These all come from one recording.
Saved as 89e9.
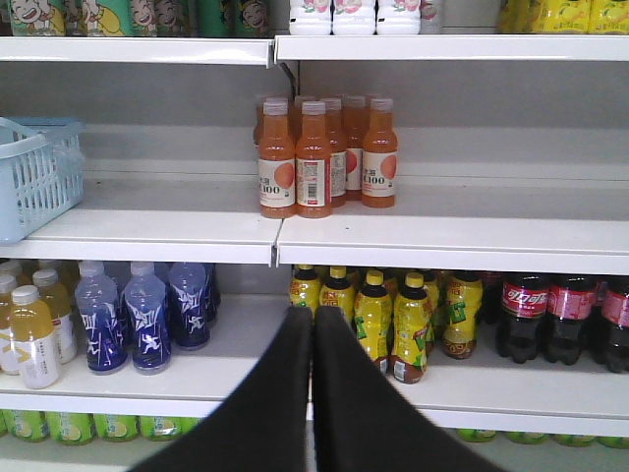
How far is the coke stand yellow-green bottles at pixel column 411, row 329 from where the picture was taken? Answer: 85.2 centimeters
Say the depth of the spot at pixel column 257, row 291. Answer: 118.8 centimeters
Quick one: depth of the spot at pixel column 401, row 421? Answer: 7.1 centimeters
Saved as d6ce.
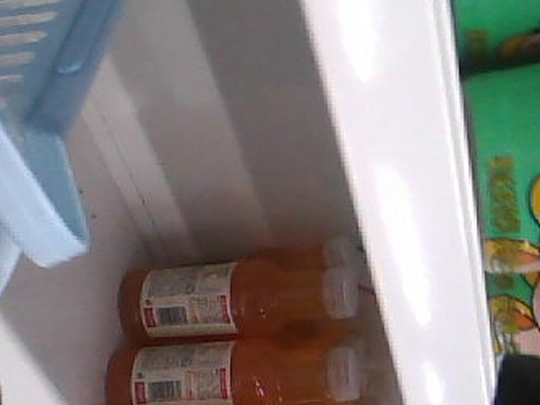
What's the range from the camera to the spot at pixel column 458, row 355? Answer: 25.3 centimeters
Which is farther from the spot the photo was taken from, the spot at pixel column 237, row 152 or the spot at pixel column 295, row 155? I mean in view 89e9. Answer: The spot at pixel column 237, row 152
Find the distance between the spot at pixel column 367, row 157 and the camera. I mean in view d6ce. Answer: 20.5 centimeters
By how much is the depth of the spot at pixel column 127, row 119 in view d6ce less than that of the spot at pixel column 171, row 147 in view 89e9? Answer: 40.3 centimeters
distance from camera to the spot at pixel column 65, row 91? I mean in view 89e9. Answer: 103.5 centimeters
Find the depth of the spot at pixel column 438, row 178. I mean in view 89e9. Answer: 104.4 centimeters
